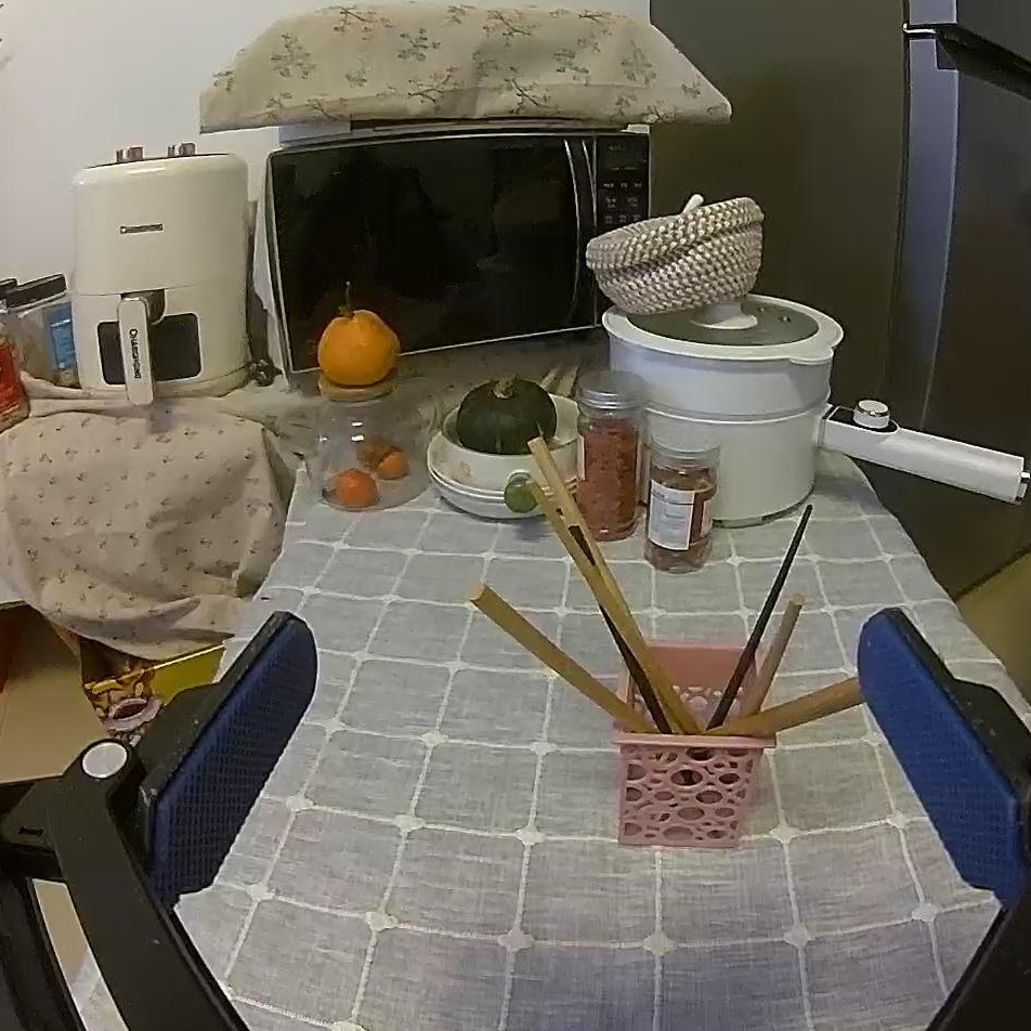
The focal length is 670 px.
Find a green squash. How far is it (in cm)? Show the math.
Pixel: (510, 412)
Opposite edges: (457, 415), (556, 415)
Apparent span = 556 − 457 = 99 px
True span ≈ 9.7 cm
Depth = focal length × true span / apparent span = 670 × 9.7 / 99 = 65.6 cm
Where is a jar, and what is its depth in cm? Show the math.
Pixel: (612, 402)
Opposite edges: (608, 539), (610, 372)
Apparent span = √((610 − 608)² + (539 − 372)²) = 167 px
True span ≈ 15.3 cm
Depth = focal length × true span / apparent span = 670 × 15.3 / 167 = 61.4 cm
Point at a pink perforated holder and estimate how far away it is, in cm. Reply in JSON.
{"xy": [684, 787], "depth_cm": 29.5}
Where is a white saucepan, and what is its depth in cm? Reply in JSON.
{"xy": [739, 377], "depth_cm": 54.9}
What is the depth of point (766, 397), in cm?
55.9
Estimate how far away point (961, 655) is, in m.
0.440
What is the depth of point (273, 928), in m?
0.248
